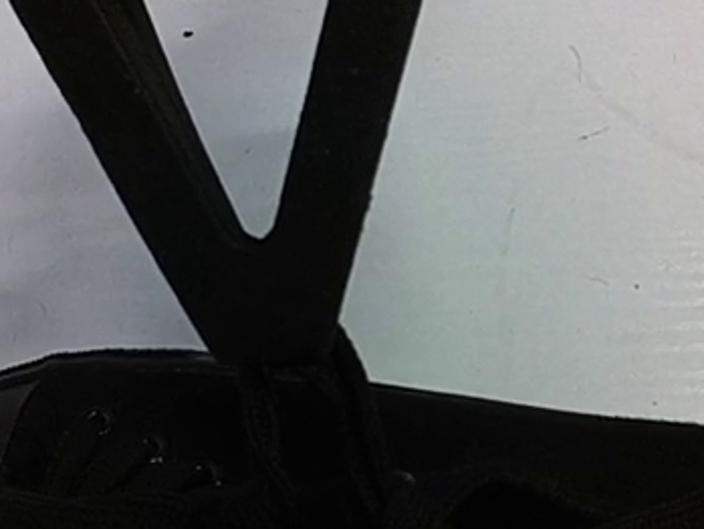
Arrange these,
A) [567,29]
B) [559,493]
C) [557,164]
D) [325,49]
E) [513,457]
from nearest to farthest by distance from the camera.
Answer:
1. [325,49]
2. [559,493]
3. [513,457]
4. [557,164]
5. [567,29]

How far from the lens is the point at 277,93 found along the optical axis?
0.239m

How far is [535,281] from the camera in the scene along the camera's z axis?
0.177 m

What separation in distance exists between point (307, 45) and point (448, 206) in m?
0.095

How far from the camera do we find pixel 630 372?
0.518 feet

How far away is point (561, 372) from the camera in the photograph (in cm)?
16.4

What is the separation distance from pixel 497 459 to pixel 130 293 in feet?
0.455

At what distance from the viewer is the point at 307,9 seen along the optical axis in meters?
0.258

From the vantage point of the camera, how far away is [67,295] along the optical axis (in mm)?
223

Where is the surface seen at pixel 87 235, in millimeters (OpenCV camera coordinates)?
(-95, -11, 234)

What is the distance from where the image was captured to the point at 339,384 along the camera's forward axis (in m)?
0.088

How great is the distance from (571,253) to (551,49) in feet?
0.255

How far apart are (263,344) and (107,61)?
1.51 inches

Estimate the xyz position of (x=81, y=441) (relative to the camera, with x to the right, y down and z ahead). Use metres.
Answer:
(-0.061, 0.039, 0.142)

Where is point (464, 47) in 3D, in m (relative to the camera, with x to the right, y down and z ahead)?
(0.038, -0.074, 0.225)

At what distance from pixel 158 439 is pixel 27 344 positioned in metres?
0.104

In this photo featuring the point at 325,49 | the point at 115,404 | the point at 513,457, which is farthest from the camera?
the point at 115,404

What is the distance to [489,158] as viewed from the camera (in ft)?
0.657

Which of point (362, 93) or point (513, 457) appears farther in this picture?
point (513, 457)

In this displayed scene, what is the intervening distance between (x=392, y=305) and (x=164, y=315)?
0.072 metres

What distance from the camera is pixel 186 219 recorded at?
0.260 feet

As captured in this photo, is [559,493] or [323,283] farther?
[559,493]

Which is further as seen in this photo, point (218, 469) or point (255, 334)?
point (218, 469)
